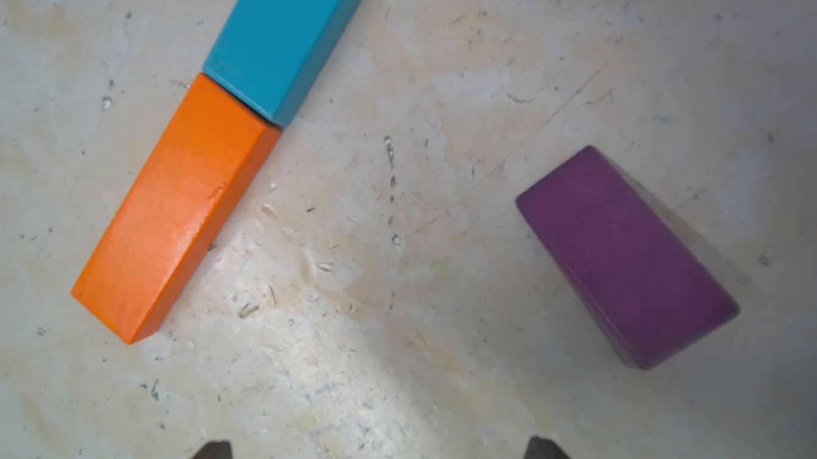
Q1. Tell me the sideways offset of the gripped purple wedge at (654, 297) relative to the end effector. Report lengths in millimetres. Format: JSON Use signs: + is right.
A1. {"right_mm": 75}

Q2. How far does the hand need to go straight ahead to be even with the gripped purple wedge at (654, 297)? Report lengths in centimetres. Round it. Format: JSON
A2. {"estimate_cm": 3}

